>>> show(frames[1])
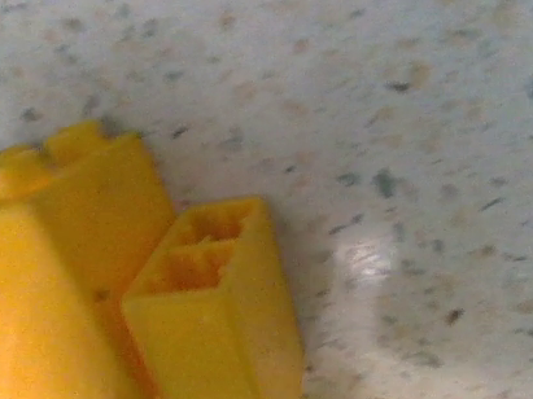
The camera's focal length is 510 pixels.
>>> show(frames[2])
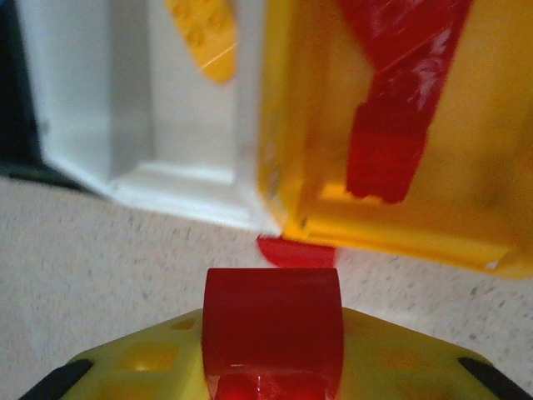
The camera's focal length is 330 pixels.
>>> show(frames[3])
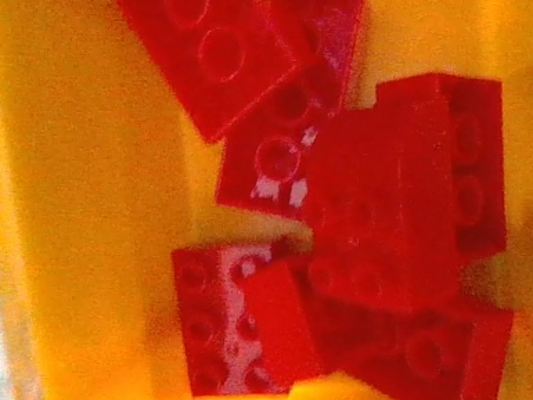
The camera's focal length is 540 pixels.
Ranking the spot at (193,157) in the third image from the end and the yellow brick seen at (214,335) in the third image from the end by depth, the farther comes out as the spot at (193,157) in the third image from the end.
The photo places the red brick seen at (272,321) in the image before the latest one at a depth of 0.072 m.
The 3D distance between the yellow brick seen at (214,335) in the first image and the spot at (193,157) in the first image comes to 0.035 m.
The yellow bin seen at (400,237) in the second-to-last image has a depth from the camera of 0.156 m.
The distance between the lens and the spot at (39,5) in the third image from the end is 0.088 m.
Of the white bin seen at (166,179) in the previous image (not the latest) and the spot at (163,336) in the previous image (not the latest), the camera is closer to the spot at (163,336) in the previous image (not the latest).
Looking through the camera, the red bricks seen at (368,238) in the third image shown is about 0.126 m away.
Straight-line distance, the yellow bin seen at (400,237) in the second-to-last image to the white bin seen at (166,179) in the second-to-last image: 0.139 m.
